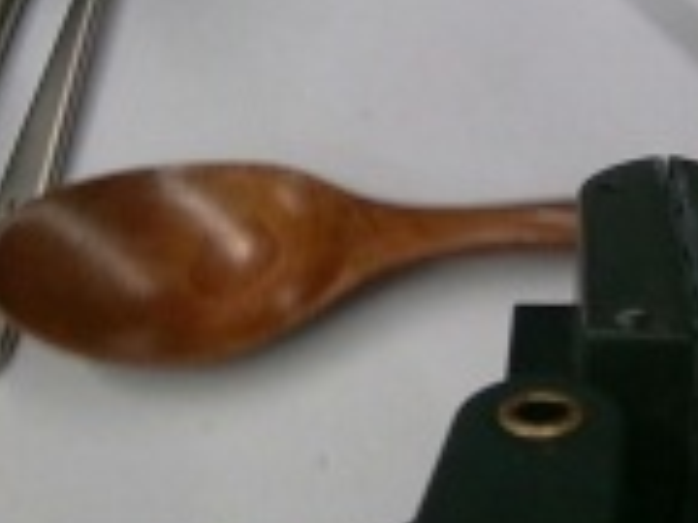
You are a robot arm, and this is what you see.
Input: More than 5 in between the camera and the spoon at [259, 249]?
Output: Yes
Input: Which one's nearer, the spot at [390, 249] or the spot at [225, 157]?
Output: The spot at [390, 249]
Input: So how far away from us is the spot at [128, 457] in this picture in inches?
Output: 7.5 in
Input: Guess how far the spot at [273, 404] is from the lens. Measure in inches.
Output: 7.4 in
